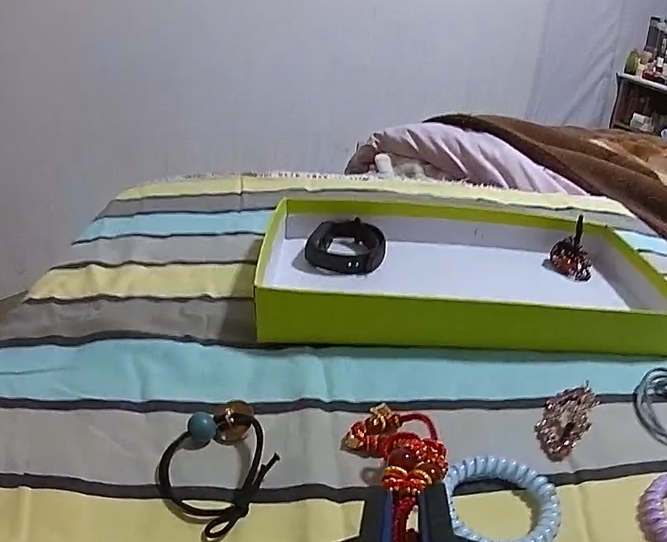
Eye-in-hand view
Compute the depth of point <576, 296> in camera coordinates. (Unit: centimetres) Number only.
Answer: 33.5
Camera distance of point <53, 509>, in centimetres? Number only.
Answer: 17.0
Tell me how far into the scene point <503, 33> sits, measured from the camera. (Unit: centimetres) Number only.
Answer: 165.6
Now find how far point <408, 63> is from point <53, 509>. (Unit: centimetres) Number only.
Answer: 159.7
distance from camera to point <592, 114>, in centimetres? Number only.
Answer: 213.3
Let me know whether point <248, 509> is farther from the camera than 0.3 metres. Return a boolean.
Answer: false
